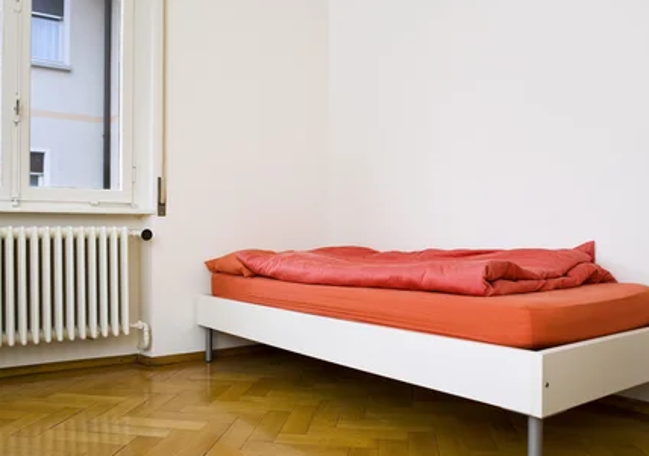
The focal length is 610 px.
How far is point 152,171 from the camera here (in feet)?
9.64

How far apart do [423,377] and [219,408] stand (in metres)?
0.81

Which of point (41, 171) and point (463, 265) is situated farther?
point (41, 171)

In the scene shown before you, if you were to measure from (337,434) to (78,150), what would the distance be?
183 centimetres

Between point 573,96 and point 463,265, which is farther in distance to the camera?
point 573,96

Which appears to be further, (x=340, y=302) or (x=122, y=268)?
(x=122, y=268)

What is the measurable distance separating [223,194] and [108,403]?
127 centimetres

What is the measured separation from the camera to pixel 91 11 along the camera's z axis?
2.91 m

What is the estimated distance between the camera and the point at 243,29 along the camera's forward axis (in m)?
3.24

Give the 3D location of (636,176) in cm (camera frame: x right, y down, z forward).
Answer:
(112, -19, 228)

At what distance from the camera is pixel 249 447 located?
1.81 m

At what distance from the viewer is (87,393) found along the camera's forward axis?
2.39 meters

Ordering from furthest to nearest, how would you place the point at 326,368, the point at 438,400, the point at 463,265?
the point at 326,368, the point at 438,400, the point at 463,265

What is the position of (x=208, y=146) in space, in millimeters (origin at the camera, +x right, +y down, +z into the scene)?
(-605, -426, 3110)

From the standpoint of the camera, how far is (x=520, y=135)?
8.64 feet

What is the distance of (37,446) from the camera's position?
1.77m

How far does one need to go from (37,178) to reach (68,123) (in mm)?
307

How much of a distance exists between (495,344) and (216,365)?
1.66 m

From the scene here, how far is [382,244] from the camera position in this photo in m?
3.28

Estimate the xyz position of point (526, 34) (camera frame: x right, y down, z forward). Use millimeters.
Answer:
(851, -822, 2615)

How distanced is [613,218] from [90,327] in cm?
221

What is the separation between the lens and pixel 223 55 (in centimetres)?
317

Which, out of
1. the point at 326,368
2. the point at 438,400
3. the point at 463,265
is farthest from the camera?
the point at 326,368
